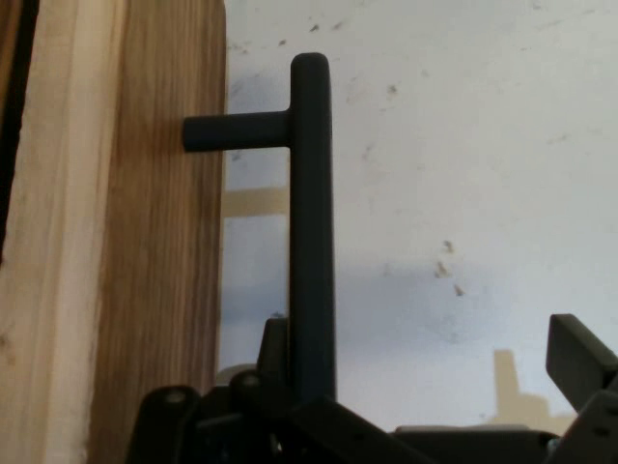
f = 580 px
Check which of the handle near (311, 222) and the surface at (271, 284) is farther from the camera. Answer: The surface at (271, 284)
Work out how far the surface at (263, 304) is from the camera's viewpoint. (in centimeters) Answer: 26.8 centimeters
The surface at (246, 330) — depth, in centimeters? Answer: 26.6 centimeters
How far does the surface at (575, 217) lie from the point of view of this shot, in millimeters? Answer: 256 millimeters
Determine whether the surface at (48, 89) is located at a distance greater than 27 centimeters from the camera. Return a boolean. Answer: False
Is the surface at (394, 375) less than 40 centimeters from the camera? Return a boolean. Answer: True
